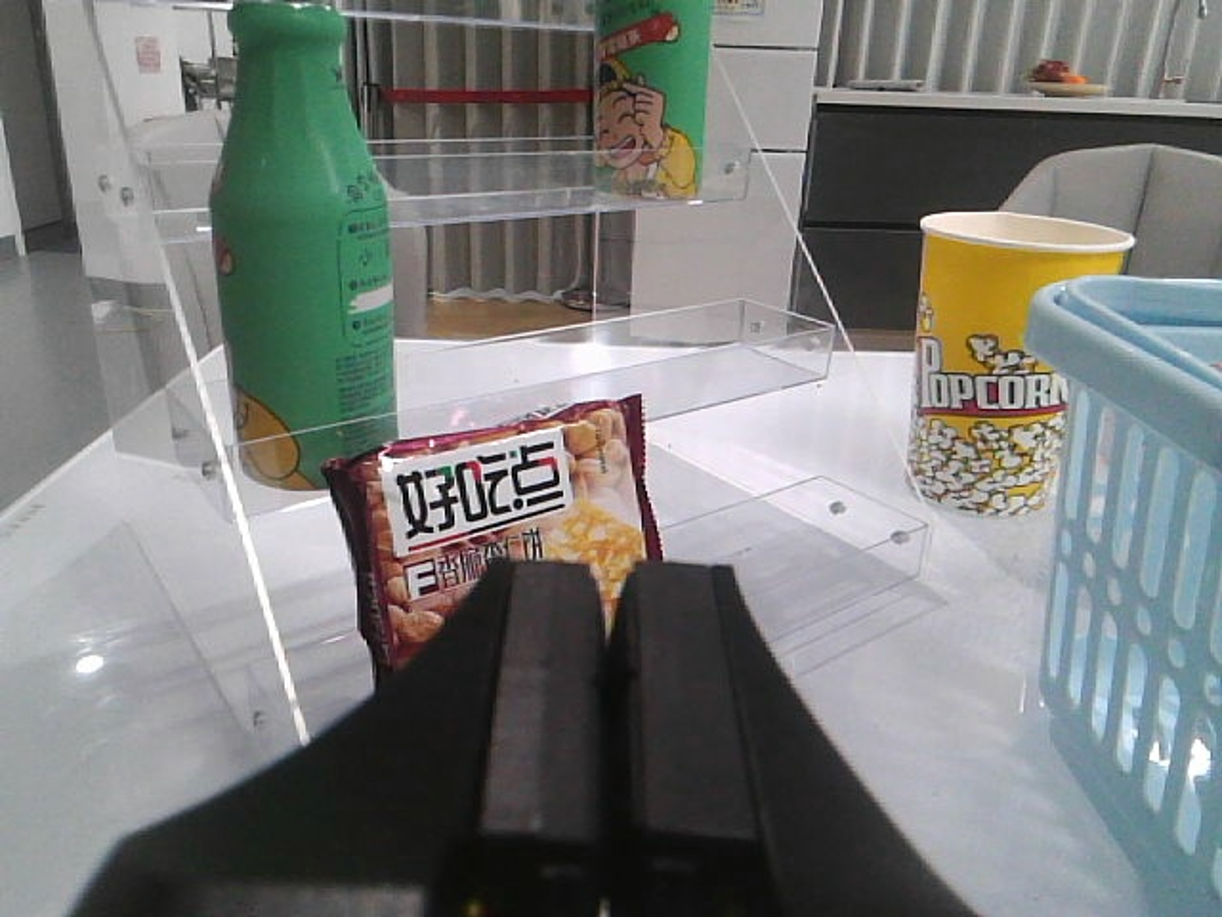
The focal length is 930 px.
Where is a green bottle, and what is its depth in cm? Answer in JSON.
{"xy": [302, 251], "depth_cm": 34.5}
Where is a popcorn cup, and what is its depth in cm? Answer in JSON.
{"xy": [1007, 363], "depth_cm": 55.7}
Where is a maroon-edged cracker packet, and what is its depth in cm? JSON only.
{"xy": [506, 514], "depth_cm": 37.0}
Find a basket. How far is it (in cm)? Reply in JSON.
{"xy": [1125, 363], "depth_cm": 29.5}
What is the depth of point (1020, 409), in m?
0.57
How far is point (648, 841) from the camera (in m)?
0.07
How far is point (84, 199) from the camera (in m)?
0.45
